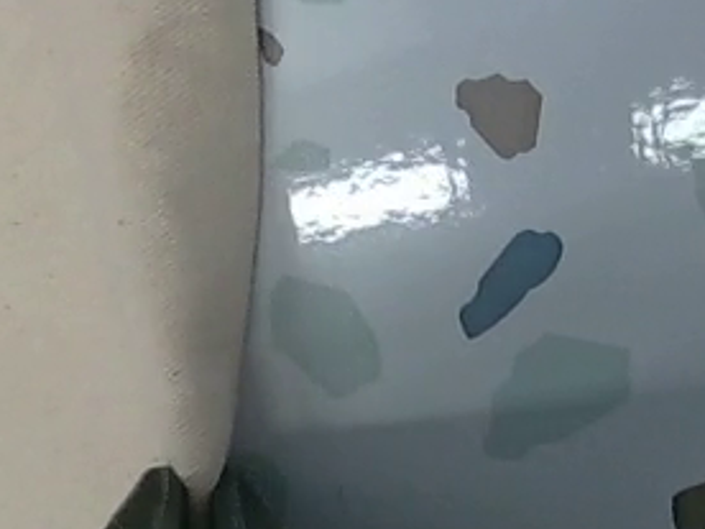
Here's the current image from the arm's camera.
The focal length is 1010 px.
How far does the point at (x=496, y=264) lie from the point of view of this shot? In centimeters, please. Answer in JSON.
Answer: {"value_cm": 12.5}
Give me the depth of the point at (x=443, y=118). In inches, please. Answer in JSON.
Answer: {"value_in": 4.9}
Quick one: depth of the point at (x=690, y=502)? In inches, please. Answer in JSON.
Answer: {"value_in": 4.7}
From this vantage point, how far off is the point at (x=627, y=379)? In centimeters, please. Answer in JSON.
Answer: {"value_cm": 12.0}
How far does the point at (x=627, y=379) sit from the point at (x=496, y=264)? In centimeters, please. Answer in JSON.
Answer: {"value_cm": 2.0}
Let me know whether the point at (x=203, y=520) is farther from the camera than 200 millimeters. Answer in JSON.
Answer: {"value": false}
